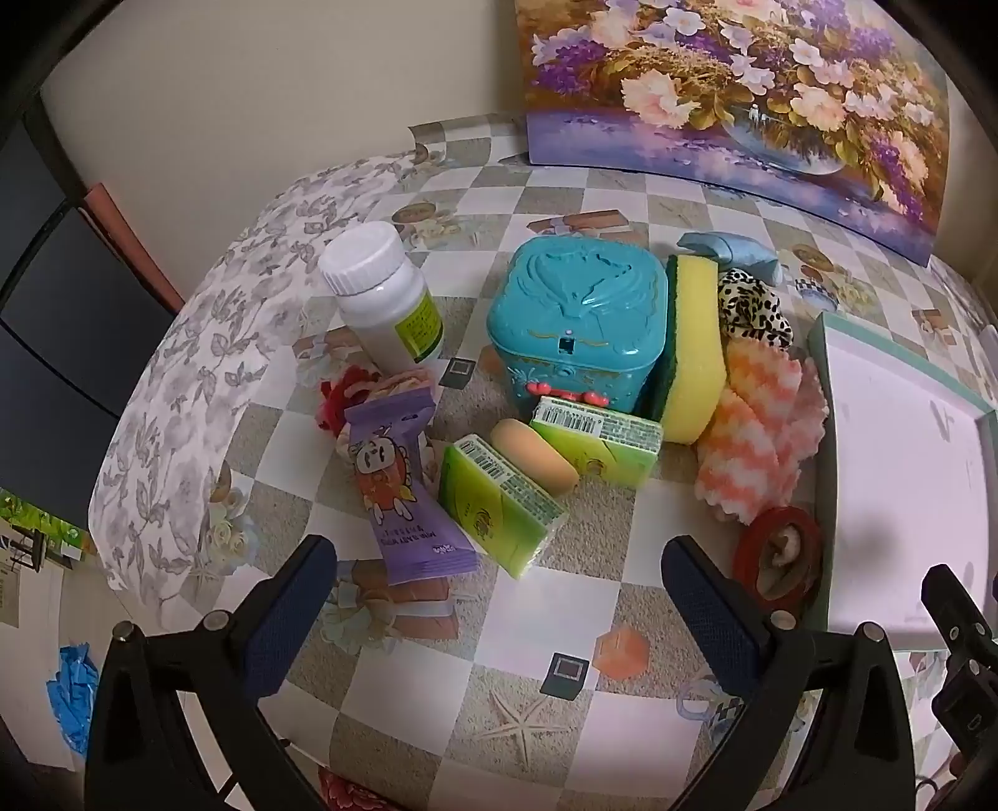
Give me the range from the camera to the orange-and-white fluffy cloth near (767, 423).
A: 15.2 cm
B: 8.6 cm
A
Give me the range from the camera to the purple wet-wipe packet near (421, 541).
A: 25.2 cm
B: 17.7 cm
B
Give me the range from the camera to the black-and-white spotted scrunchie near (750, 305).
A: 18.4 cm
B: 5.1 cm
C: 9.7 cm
A
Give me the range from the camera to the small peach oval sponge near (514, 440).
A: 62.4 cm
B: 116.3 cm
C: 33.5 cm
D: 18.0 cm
D
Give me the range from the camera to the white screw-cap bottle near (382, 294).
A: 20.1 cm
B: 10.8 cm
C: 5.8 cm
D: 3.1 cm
A
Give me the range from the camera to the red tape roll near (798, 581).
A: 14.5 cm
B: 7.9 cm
A
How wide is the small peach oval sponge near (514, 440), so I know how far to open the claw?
1.8 cm
